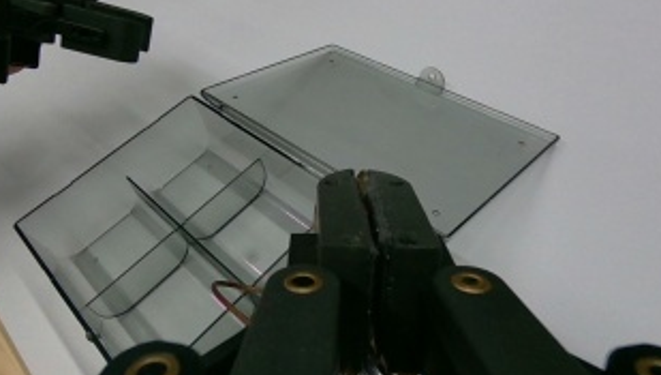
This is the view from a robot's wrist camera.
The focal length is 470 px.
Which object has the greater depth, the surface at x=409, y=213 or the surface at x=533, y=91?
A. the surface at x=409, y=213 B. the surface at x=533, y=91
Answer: B
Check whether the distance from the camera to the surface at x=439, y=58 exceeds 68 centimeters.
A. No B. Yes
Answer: A
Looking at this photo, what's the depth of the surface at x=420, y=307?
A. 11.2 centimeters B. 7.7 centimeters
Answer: B
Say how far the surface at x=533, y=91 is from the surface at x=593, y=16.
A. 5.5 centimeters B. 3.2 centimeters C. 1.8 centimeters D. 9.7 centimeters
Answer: D
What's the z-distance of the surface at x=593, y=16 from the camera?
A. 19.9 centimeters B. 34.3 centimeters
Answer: B
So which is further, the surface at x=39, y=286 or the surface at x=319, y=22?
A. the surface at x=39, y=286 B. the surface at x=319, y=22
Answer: B
